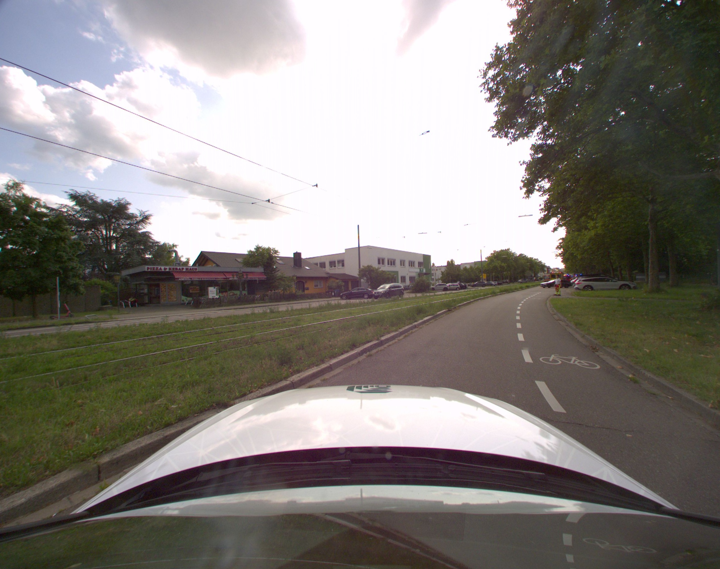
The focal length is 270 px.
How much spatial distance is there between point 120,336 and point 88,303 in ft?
72.5

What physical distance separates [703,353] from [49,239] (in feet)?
105

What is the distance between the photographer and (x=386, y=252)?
58.2 m

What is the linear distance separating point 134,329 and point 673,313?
18.9m

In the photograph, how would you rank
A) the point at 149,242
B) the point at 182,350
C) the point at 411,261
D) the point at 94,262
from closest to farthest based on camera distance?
the point at 182,350 < the point at 94,262 < the point at 149,242 < the point at 411,261

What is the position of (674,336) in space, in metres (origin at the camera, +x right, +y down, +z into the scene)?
(6.97, 1.18, 6.08)

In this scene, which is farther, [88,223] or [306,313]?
[88,223]

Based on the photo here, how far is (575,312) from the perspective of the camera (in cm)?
1066

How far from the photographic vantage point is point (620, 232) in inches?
938

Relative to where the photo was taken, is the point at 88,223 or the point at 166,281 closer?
the point at 166,281

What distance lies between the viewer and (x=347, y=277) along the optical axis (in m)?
48.7

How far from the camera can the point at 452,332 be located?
8.02 m

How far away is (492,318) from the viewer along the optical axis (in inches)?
416

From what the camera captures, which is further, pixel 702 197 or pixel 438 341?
pixel 702 197

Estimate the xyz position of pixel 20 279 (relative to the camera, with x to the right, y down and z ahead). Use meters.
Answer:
(-22.54, -0.22, 17.61)

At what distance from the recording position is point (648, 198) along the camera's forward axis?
56.0 feet

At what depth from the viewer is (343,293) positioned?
3996 cm

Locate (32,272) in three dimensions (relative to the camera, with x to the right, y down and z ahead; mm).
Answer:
(-22182, -660, 17981)

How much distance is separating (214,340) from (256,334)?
1.16 meters

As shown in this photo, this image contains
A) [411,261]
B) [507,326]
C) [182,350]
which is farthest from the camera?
[411,261]

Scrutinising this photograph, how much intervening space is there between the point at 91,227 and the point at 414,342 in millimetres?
58363

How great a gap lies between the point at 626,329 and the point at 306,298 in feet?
101

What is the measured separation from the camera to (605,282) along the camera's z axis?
26475 mm
